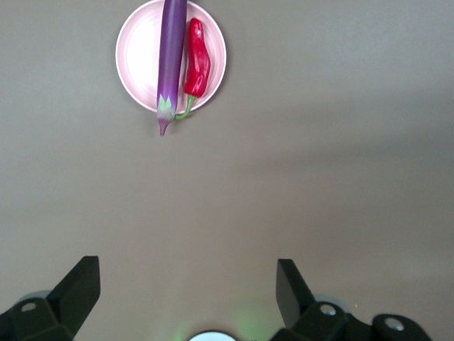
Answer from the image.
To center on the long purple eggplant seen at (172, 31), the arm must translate left.
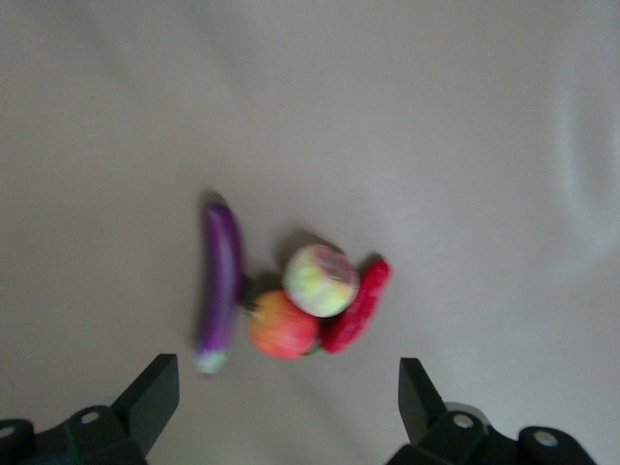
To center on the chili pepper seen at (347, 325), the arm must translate right.
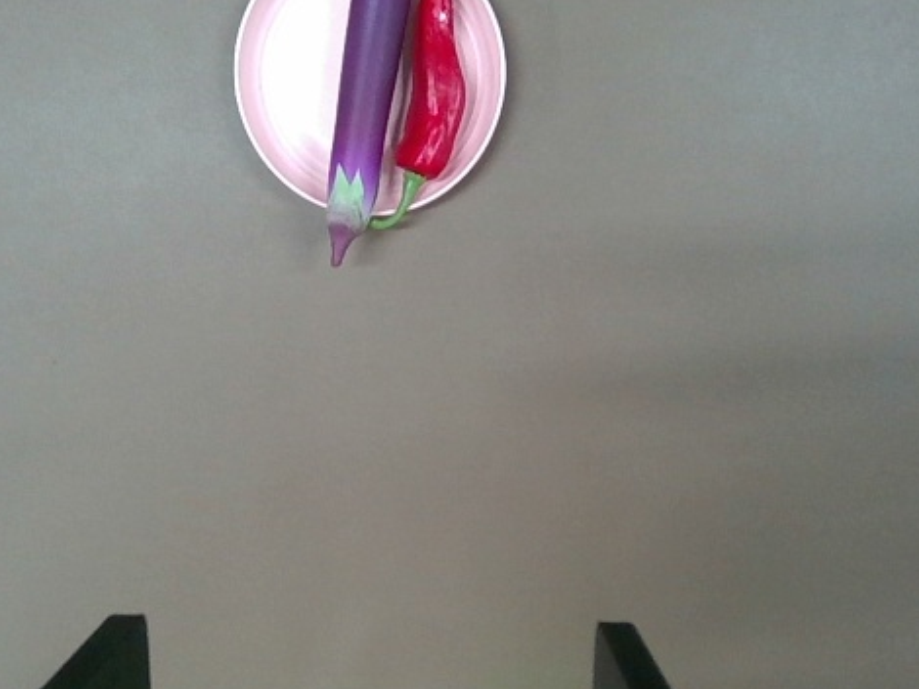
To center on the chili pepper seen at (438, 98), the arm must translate right.
